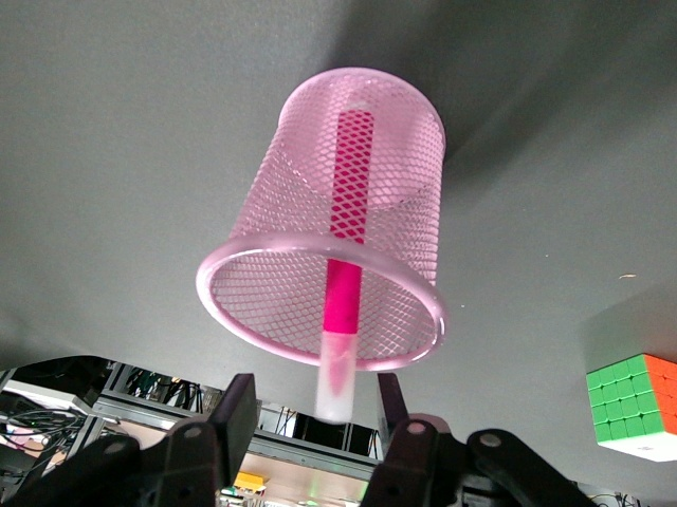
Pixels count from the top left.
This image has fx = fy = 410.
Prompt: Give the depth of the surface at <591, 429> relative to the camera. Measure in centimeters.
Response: 46.5 cm.

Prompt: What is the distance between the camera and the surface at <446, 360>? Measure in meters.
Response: 0.385 m.

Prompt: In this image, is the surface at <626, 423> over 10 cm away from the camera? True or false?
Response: True.

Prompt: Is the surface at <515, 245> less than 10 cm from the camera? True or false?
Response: False.

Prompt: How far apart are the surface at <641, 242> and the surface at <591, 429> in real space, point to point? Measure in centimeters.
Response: 34.4 cm.

